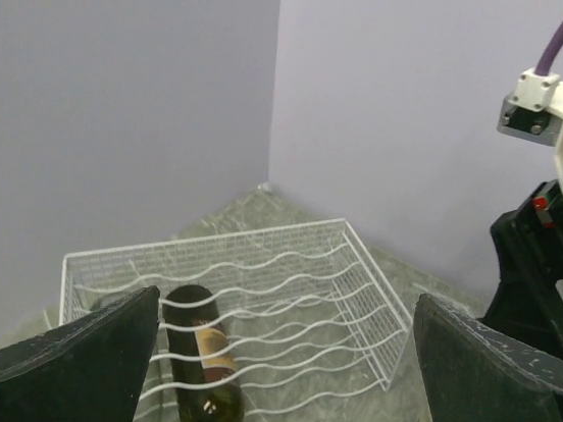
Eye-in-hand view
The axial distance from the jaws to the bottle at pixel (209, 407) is 8.6 centimetres.
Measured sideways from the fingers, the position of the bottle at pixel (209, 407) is 9.6 centimetres to the left.
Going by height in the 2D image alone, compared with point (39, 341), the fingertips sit higher.
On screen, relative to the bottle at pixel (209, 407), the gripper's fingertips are higher.
